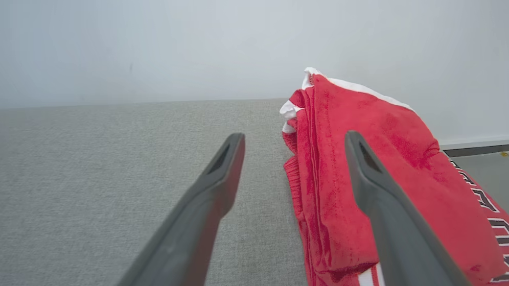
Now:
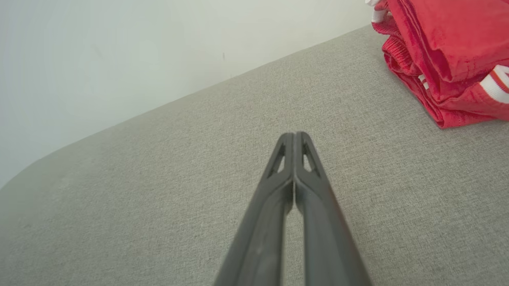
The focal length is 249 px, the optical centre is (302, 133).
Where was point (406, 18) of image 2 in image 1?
[309, 160]
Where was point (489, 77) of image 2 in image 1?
[369, 273]
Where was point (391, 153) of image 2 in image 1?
out of view
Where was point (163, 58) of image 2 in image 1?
[46, 44]
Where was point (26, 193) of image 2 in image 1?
out of view
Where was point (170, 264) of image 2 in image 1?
out of view
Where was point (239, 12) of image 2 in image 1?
[163, 29]
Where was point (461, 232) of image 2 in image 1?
out of view
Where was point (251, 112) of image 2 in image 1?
[106, 183]
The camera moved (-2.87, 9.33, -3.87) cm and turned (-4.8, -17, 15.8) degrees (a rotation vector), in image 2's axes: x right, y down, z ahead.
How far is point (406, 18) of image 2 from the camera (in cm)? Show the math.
Match in image 1: (309, 160)
Lens distortion: small
Corrected for the turn = (309, 160) rotated by (4.8, 17, -15.8) degrees = (389, 126)
Shift in y = 126 − 18 = 108 px
Pixels from centre = 126 − 133 = -7 px
Depth = (focal length × move down − pixels from centre × move ahead) / shift = (249 × 9.33 − (-7) × (-3.87)) / 108 = (2323.17 − 27.09) / 108 = 2296.08 / 108 = 21.3 cm
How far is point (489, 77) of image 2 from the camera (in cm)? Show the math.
Match in image 1: (369, 273)
Lens distortion: small
Corrected for the turn = (369, 273) rotated by (4.8, 17, -15.8) degrees = (492, 230)
Shift in y = 230 − 77 = 153 px
Pixels from centre = 230 − 133 = 97 px
Depth = (focal length × move down − pixels from centre × move ahead) / shift = (249 × 9.33 − 97 × (-3.87)) / 153 = (2323.17 − (-375.39)) / 153 = 2698.56 / 153 = 17.6 cm
